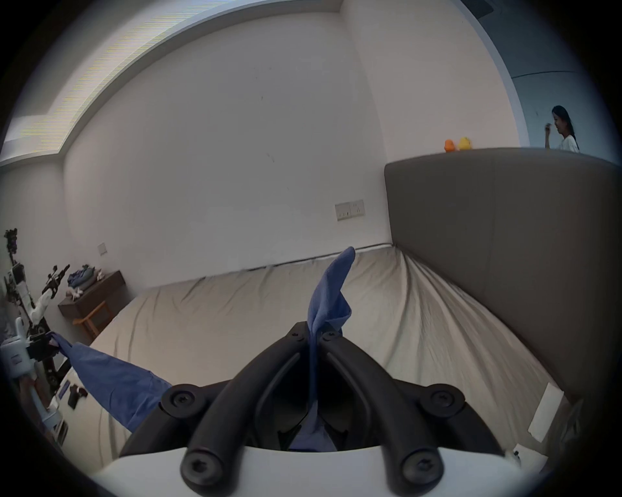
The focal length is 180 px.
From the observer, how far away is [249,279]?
101.2 centimetres

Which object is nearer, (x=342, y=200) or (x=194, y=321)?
(x=194, y=321)

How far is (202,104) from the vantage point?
2.515 feet

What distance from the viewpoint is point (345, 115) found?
2.901 ft

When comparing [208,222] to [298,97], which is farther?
[208,222]

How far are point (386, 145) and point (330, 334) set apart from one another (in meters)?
1.160

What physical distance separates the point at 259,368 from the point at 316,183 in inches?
40.71

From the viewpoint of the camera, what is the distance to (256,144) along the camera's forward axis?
903 mm

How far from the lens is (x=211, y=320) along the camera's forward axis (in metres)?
0.691

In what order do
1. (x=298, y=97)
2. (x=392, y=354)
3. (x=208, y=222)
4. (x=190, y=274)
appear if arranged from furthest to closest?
(x=190, y=274)
(x=208, y=222)
(x=298, y=97)
(x=392, y=354)

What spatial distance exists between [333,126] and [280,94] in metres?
0.370

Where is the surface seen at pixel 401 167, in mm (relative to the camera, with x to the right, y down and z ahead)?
(442, -399, 771)

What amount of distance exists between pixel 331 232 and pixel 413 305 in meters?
0.667

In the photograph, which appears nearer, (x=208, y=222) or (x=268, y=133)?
(x=268, y=133)

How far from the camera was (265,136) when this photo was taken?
89.2cm

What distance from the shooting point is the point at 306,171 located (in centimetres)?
97.8

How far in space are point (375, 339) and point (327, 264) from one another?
22.72 inches

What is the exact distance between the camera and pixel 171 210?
0.960 metres

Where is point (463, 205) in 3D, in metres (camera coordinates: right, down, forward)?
(0.492, -0.140, 0.450)

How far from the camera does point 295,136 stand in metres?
0.909

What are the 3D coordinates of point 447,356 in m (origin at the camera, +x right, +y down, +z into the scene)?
(0.352, 0.276, 0.332)

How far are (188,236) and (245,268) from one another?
44.0 centimetres

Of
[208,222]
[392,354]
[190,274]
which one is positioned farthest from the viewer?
[190,274]
